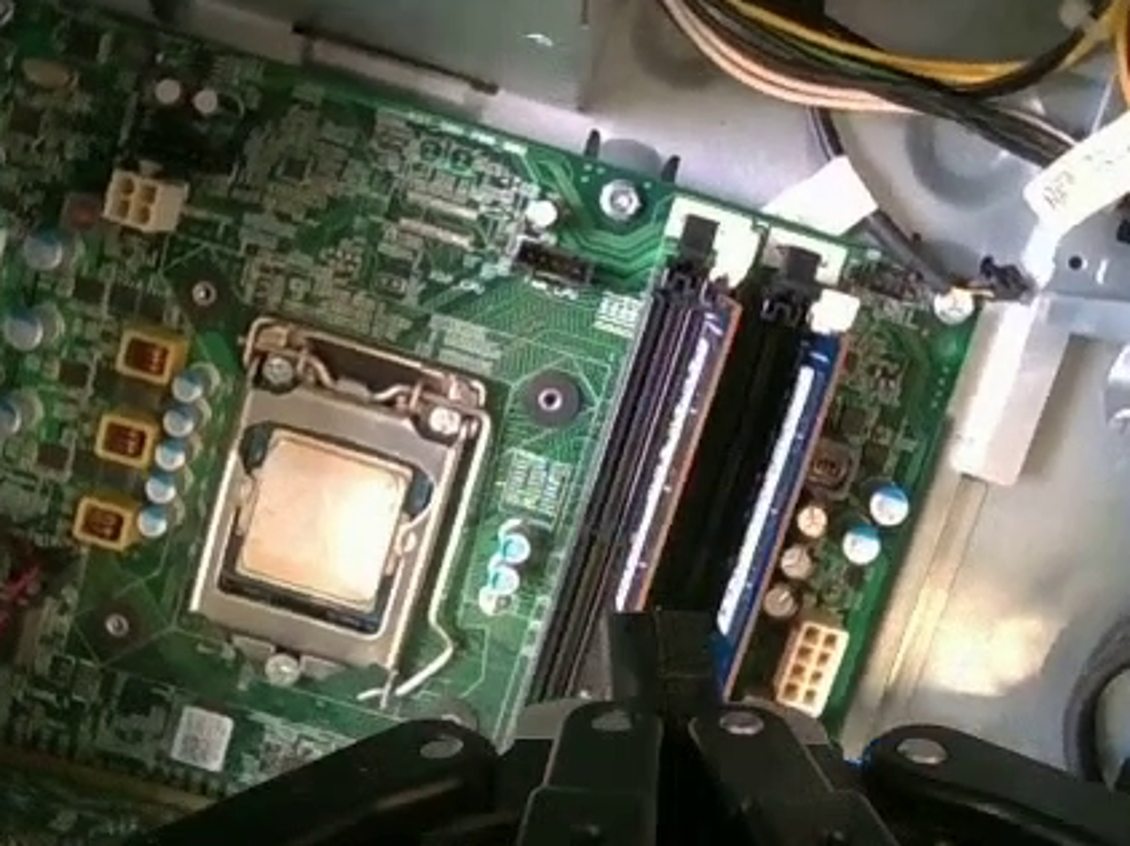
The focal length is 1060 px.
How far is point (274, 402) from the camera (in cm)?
21.7
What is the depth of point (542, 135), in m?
0.222
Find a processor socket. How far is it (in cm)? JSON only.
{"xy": [360, 448], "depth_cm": 21.8}
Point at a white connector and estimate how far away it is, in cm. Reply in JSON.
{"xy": [145, 204], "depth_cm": 20.6}
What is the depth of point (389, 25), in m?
0.181
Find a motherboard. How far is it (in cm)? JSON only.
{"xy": [287, 394], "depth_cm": 21.7}
